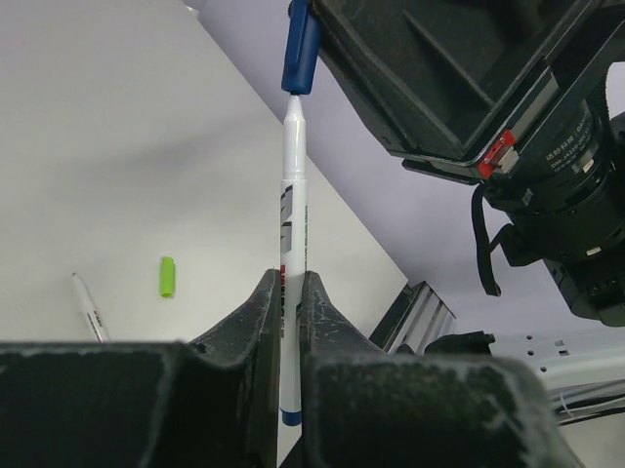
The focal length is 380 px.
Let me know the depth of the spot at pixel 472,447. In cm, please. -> 2.9 centimeters.
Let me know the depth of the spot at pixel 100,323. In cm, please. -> 31.4 centimeters.
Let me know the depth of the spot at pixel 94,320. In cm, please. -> 31.3 centimeters.
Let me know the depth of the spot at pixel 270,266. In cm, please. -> 49.1 centimeters.
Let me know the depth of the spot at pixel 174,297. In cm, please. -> 37.8 centimeters.
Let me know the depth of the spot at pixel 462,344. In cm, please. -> 41.2 centimeters.
